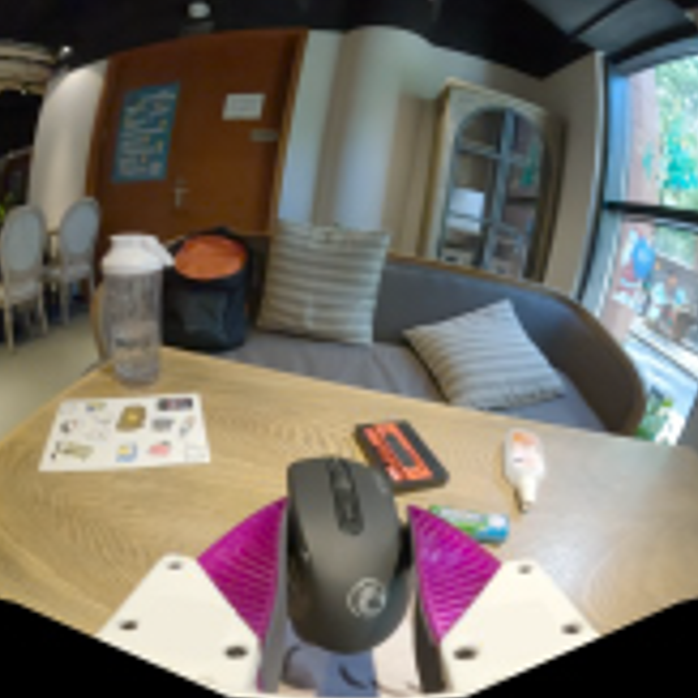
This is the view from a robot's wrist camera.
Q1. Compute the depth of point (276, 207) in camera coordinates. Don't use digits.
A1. Two hundred fifty-seven centimetres

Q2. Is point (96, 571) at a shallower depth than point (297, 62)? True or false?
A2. True

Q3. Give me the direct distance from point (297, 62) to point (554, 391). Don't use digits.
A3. Two hundred sixty-five centimetres

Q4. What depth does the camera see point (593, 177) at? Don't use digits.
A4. One hundred sixty-four centimetres

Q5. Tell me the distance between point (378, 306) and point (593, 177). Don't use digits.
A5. One hundred fifty-five centimetres

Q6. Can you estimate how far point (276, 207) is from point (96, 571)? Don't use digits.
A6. Two hundred sixty-seven centimetres

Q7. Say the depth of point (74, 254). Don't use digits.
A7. Two hundred forty-two centimetres

